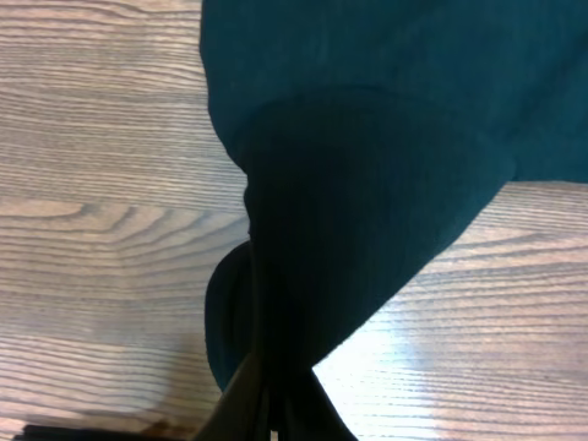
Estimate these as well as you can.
distance from camera to the spot at (276,154):
30.1 cm
the spot at (191,360) depth value:
33.6 cm
camera-to-spot at (222,139) distance:
30.8 cm
lens-to-spot at (396,353) distance:
33.0 cm
the spot at (544,189) distance from viewpoint:
30.8 cm
the spot at (45,212) depth estimate:
31.9 cm
lens-to-spot at (311,145) distance:
30.1 cm
d(the spot at (544,189), the spot at (191,360)):
31.4 cm
